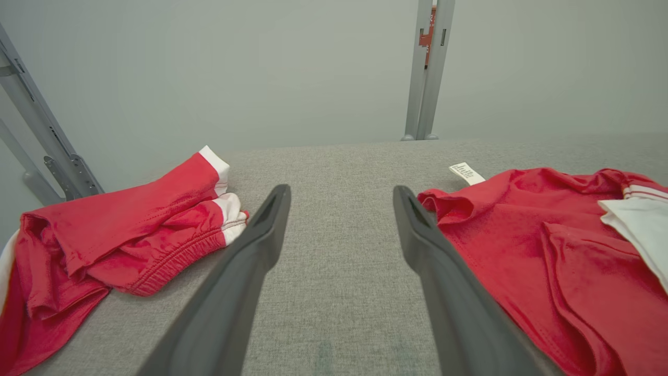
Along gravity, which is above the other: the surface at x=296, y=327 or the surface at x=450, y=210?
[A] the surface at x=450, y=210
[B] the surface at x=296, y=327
A

